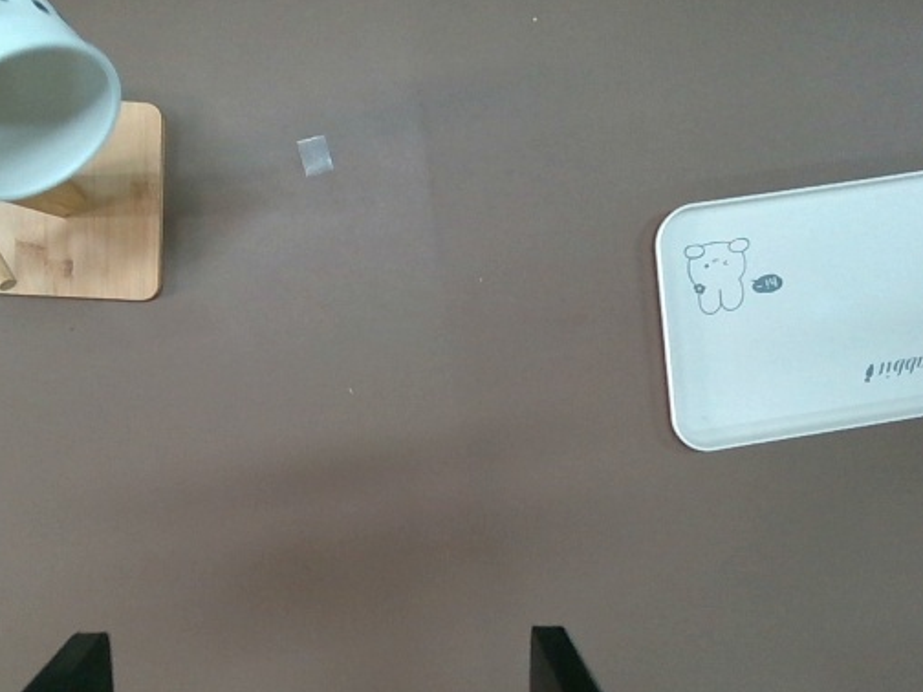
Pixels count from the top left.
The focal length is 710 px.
Operator: Along the viewing direction, how far away is the cup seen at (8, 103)? [cm] Use a full sentence.
Robot: The cup appears at a camera distance of 29.9 cm.
Operator: Looking through the gripper camera, what's the vertical distance between the gripper's aim line and the cup? [cm] Use a full sentence.
Robot: To bring the jaws onto the cup vertically in the wrist view, the gripper should travel 16.6 cm up.
Operator: need to line the fingers up with the cup, which way, left or right? Use a full sentence.
Robot: With the gripper as reference, the cup sits to the left.
